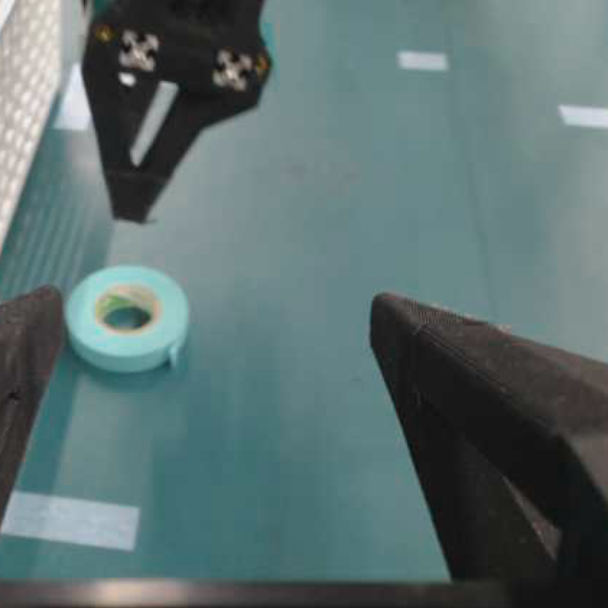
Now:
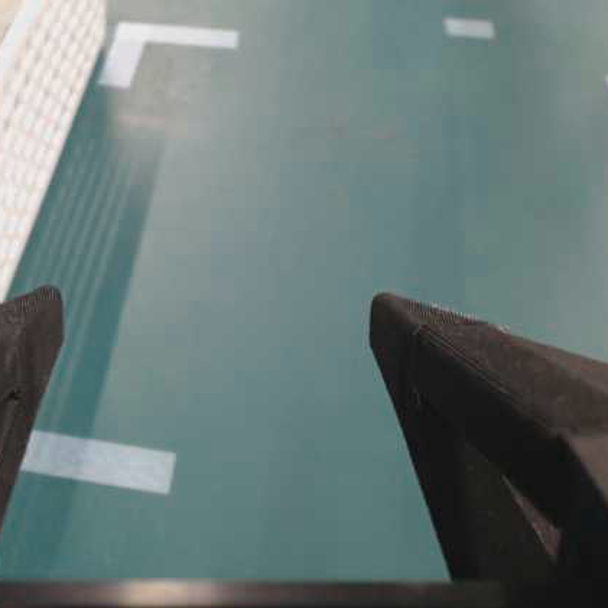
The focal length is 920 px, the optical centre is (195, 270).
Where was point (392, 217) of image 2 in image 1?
[352, 255]
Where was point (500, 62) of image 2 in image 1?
[455, 94]
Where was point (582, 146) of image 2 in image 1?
[538, 176]
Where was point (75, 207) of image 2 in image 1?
[34, 256]
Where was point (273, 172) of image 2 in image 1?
[233, 213]
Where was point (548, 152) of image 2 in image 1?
[504, 183]
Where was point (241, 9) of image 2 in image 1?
hidden
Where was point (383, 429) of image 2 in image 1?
[349, 474]
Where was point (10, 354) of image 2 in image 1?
on the gripper
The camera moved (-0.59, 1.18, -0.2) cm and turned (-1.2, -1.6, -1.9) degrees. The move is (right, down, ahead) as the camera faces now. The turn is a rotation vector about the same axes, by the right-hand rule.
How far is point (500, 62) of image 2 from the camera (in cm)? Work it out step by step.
In image 1: (455, 94)
Lens distortion: small
Without the rotation = (455, 94) rotated by (1.2, 1.6, 1.9) degrees = (490, 82)
Disparity in y = 82 - 62 = 20 px
Pixels from centre = 82 - 270 = -188 px
Depth = (focal length * move down - pixels from centre * move ahead) / disparity = (920 * 1.18 - (-188) * (-0.2)) / 20 = (1085.6 - 37.6) / 20 = 1048 / 20 = 52.4 cm
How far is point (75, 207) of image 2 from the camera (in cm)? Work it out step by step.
In image 1: (34, 256)
Lens distortion: small
Without the rotation = (34, 256) rotated by (1.2, 1.6, 1.9) degrees = (61, 232)
Disparity in y = 232 - 207 = 25 px
Pixels from centre = 232 - 270 = -38 px
Depth = (focal length * move down - pixels from centre * move ahead) / disparity = (920 * 1.18 - (-38) * (-0.2)) / 25 = (1085.6 - 7.6) / 25 = 1078 / 25 = 43.1 cm
